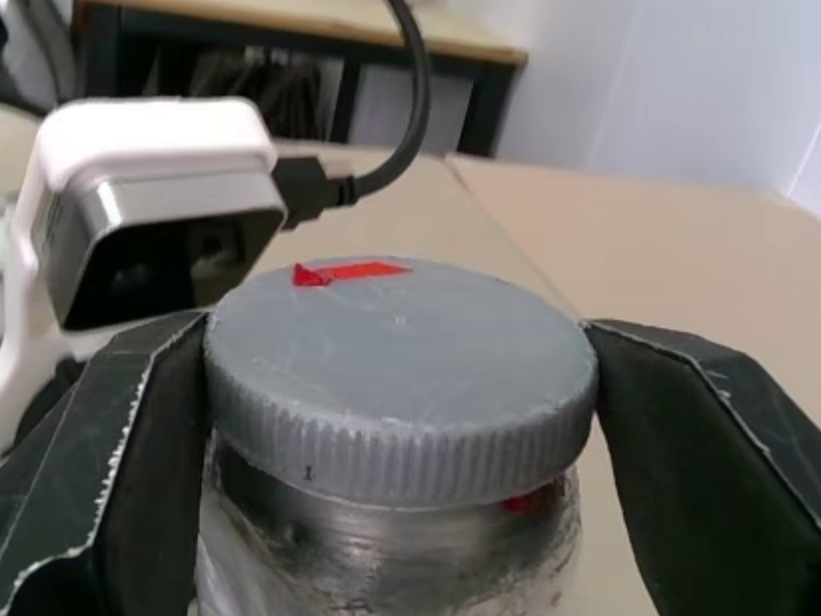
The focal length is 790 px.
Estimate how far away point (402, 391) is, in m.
0.086
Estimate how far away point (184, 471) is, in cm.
8.6
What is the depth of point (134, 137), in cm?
14.6
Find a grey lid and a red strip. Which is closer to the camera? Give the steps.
Grey lid: pixel (432, 385), depth ≈ 8.7 cm
Red strip: pixel (352, 271), depth ≈ 12.2 cm
Comparison: 8.7 < 12.2
Answer: grey lid
